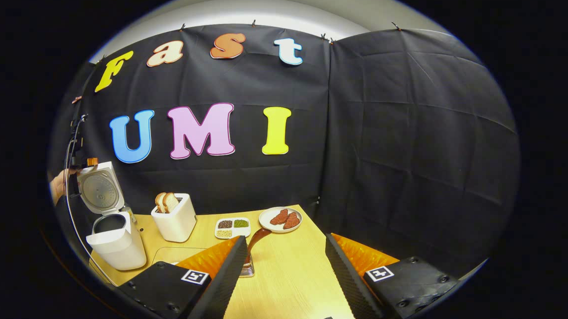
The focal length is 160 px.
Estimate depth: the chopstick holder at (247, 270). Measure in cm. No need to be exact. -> approx. 34 cm
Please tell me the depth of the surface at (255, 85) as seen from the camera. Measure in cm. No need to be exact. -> approx. 80 cm
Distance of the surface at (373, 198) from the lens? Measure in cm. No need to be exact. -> approx. 74 cm
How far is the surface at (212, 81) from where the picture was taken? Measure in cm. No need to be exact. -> approx. 71 cm
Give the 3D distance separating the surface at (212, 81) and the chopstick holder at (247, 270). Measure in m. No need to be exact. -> approx. 0.95 m
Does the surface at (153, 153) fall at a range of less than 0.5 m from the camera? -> no
